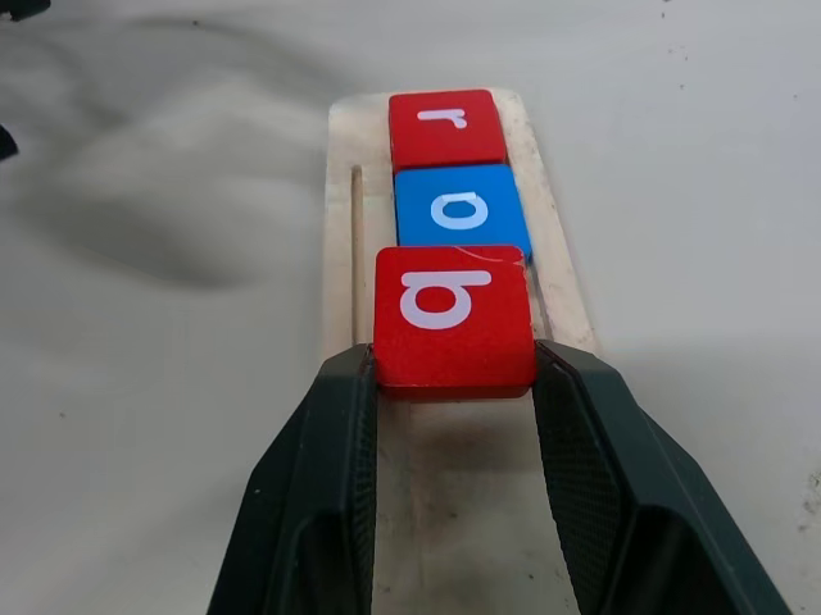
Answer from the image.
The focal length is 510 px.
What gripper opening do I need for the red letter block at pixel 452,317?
Around 1.2 inches.
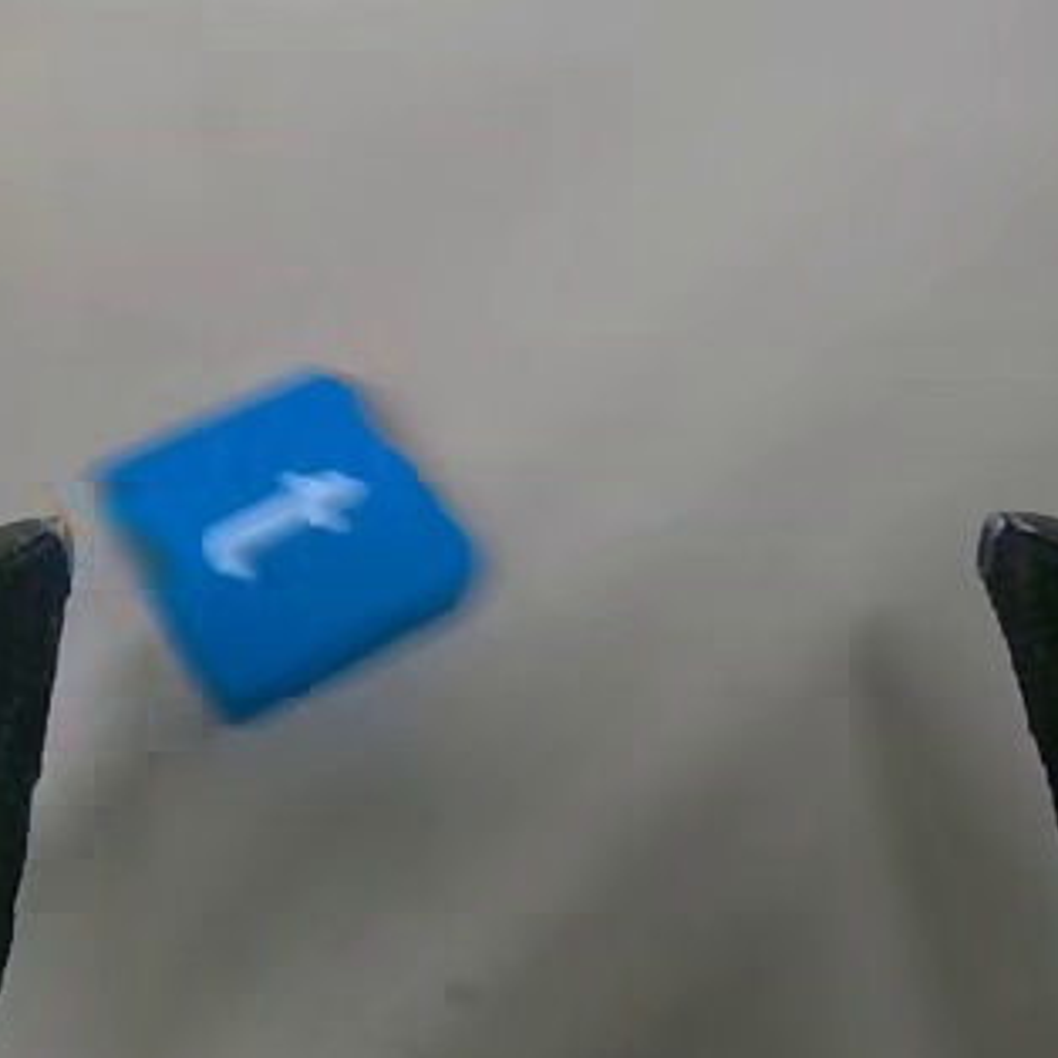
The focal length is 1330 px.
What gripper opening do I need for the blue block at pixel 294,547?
Around 1.2 inches.
